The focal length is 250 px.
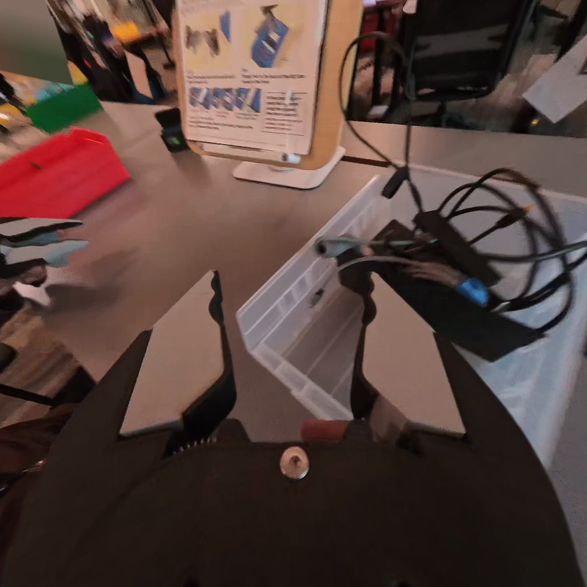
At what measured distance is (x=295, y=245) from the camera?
40.9 centimetres

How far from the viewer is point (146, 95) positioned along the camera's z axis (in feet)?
11.907

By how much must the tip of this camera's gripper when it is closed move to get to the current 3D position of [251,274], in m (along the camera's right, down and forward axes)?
(-0.066, -0.016, 0.235)

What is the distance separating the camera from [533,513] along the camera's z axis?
4.7 cm

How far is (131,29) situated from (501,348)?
545.6cm

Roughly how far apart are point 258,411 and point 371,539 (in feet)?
0.821

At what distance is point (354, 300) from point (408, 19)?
1.990 meters

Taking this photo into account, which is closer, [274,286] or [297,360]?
[274,286]

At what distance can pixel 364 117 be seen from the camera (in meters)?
2.289

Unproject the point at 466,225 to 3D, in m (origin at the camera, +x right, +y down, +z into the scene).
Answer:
(0.233, -0.092, 0.332)

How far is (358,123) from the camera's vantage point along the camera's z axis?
61.1 cm

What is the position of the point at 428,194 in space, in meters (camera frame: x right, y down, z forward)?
(0.171, -0.126, 0.312)

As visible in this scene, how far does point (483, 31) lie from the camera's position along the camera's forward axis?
1.208 m

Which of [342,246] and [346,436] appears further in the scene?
[342,246]

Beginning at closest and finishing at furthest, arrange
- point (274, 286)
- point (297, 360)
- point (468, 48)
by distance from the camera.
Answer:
point (274, 286), point (297, 360), point (468, 48)

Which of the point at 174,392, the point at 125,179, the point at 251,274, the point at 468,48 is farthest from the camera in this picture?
the point at 468,48

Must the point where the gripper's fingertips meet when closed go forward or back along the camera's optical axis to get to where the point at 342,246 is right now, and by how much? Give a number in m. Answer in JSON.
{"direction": "forward", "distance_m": 0.093}

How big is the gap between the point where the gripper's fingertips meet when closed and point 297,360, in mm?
168

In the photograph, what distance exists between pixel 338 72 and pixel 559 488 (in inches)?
19.47

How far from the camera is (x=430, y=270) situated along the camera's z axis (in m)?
0.222

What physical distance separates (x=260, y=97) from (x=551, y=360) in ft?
1.591

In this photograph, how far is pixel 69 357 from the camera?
132.2cm

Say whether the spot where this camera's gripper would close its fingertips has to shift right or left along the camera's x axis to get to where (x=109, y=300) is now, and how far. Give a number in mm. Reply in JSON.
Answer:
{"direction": "left", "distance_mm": 306}

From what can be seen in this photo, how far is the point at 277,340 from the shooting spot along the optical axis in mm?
279

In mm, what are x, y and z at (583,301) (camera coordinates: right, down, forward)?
(211, 6, 179)

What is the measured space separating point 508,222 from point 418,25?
1.711 metres

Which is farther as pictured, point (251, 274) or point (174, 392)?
point (251, 274)
